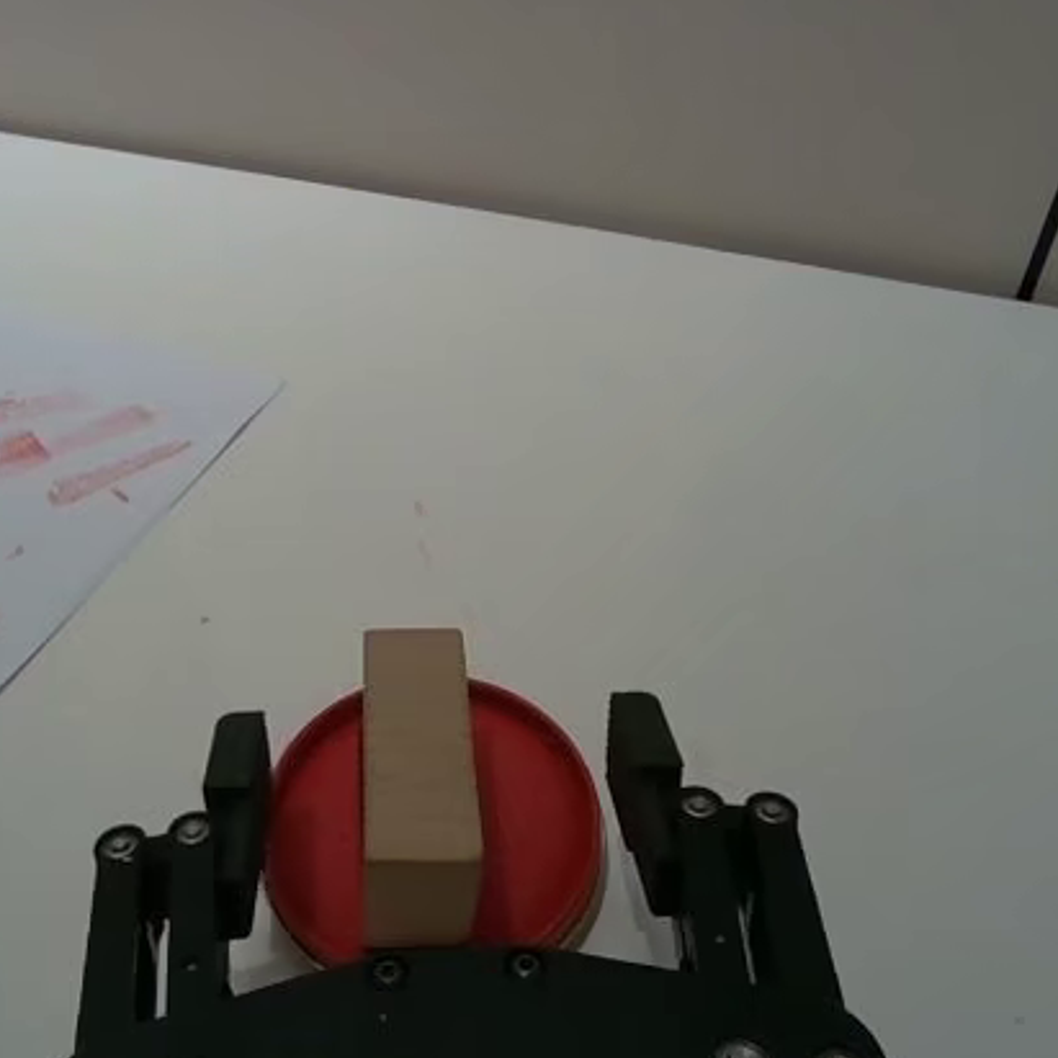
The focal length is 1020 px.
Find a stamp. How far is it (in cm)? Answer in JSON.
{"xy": [420, 822], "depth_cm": 14.7}
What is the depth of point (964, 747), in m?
0.205
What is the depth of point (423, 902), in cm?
14.6
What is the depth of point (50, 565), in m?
0.255
